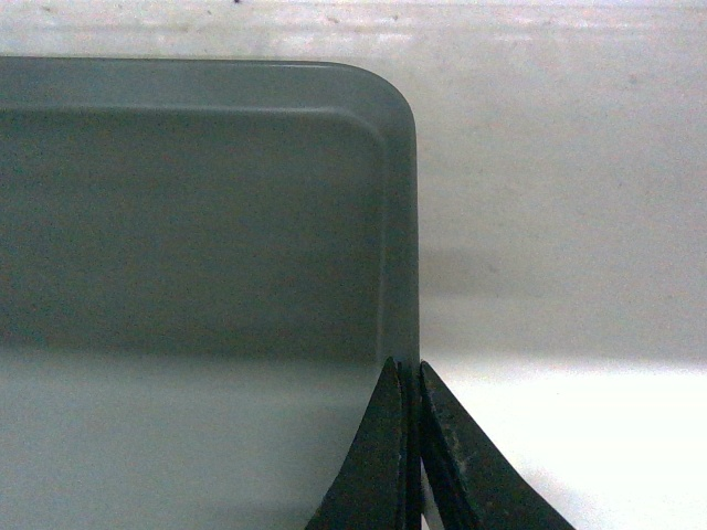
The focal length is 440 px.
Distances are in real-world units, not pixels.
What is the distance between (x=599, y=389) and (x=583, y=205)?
8.5 centimetres

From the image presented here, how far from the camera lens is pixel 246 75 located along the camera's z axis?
149 millimetres

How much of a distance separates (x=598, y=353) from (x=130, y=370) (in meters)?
0.151

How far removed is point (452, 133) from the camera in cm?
21.7

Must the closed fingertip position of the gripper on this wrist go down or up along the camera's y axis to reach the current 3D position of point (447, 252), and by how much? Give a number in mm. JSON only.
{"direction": "up", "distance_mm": 31}

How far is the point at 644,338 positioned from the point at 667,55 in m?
0.189

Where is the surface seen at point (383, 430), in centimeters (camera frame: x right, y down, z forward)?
(0.4, 2.7, 7.5)

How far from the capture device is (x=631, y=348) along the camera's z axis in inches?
6.25

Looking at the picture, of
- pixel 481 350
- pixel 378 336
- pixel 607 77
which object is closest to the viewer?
pixel 378 336

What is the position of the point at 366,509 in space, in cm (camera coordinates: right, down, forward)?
(0.1, 3.3, 6.1)

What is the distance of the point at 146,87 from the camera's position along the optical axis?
15.6 centimetres

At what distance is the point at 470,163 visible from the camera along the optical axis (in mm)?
206

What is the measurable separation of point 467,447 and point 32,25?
1.156 feet

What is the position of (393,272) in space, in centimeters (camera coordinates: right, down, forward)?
(1.0, -0.1, 14.0)

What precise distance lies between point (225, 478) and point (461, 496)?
5.5cm

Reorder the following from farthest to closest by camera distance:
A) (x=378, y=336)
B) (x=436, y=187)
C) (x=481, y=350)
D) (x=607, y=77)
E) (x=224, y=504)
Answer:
1. (x=607, y=77)
2. (x=436, y=187)
3. (x=481, y=350)
4. (x=378, y=336)
5. (x=224, y=504)

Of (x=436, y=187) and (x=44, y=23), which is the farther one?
(x=44, y=23)

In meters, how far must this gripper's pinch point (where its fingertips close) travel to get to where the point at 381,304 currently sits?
0.038

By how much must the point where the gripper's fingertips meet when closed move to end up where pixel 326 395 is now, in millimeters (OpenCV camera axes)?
(-18, 8, 9)

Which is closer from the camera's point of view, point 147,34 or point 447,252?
point 447,252

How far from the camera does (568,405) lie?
0.486ft

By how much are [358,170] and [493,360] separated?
0.269 feet

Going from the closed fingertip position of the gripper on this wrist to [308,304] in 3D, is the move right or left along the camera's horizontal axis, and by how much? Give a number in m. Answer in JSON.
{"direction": "left", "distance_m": 0.024}

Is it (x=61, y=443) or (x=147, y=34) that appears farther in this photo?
(x=147, y=34)

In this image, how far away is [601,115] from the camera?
8.93 inches

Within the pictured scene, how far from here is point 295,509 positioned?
0.307 feet

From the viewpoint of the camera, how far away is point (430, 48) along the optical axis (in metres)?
0.259
